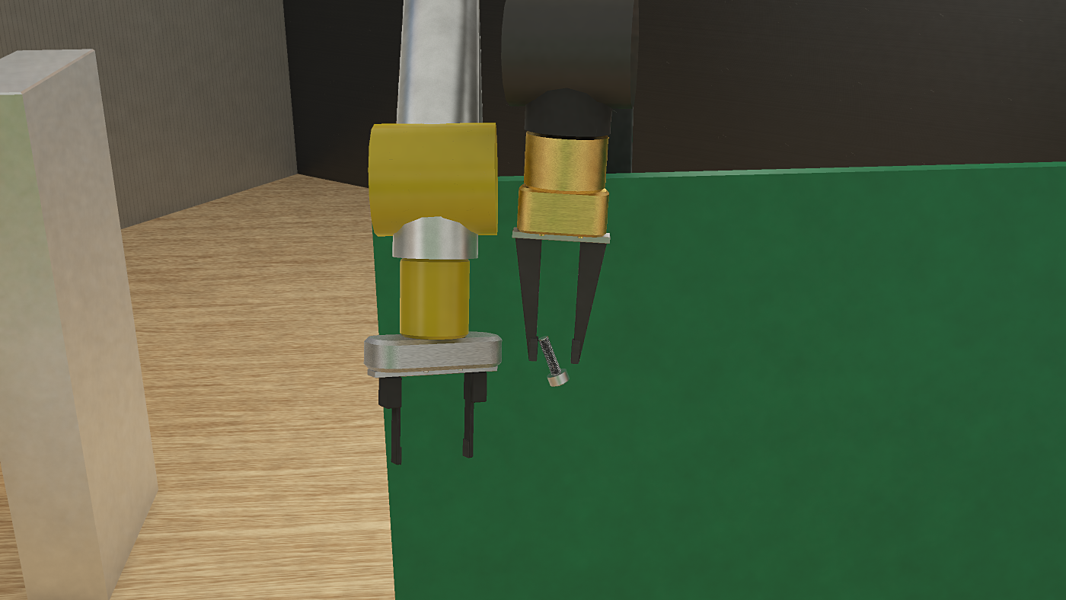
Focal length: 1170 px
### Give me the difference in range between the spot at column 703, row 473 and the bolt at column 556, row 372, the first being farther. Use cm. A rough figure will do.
Approximately 40 centimeters.

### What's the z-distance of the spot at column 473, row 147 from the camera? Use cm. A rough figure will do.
Roughly 101 centimeters.

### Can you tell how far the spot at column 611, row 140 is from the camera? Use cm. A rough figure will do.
140 centimeters or so.

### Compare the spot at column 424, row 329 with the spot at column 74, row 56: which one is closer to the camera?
The spot at column 424, row 329, by the look of it.

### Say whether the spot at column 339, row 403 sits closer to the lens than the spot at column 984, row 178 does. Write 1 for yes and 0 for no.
0

